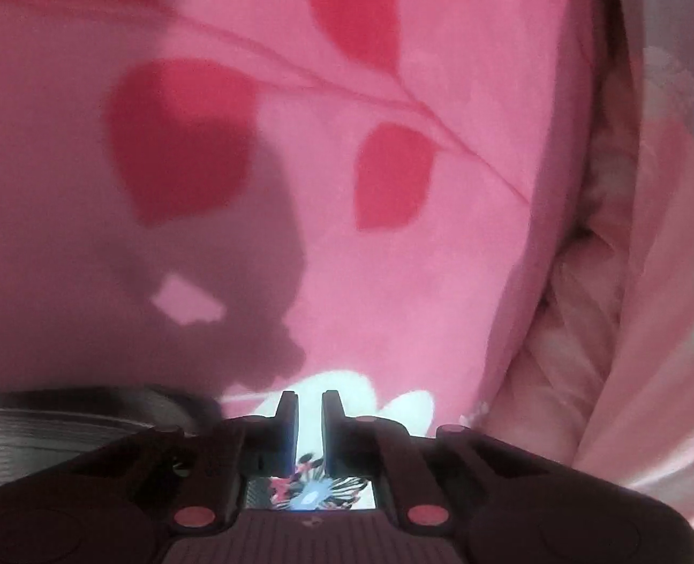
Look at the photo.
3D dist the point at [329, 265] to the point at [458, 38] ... 3.4 inches
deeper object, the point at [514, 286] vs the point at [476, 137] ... The point at [514, 286]
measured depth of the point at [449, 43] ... 4.3 inches
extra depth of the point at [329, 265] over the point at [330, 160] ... 0.8 inches
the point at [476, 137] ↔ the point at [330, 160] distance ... 2.8 inches
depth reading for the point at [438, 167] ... 5.4 inches
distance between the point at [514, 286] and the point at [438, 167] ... 5.4 inches
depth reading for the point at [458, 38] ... 4.4 inches
